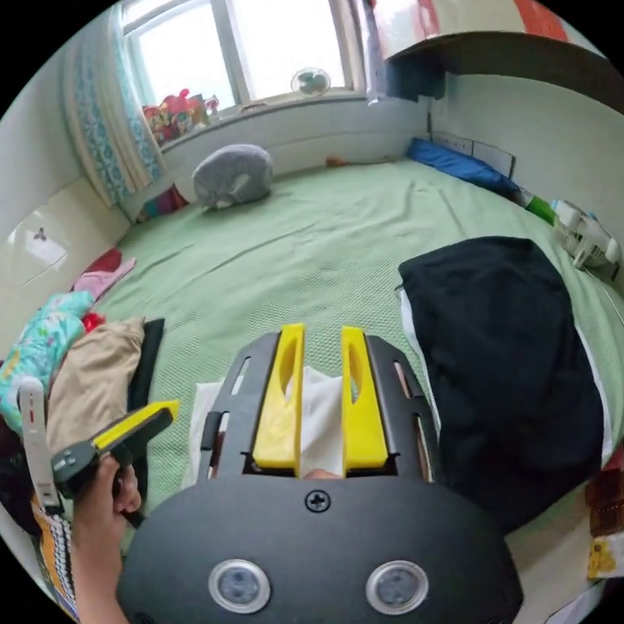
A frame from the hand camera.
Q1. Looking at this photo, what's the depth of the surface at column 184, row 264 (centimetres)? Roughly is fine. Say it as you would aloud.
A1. Seventy-three centimetres

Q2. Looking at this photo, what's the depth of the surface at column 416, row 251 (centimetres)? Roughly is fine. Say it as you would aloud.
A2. Fifty centimetres

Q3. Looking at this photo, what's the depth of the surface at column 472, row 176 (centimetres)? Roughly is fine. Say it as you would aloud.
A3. Eighty-two centimetres

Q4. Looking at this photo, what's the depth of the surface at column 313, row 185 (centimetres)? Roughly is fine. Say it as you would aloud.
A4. One hundred seven centimetres

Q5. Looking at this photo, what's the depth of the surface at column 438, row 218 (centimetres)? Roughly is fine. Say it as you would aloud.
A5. Sixty-one centimetres

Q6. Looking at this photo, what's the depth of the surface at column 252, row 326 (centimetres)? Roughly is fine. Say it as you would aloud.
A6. Forty-five centimetres

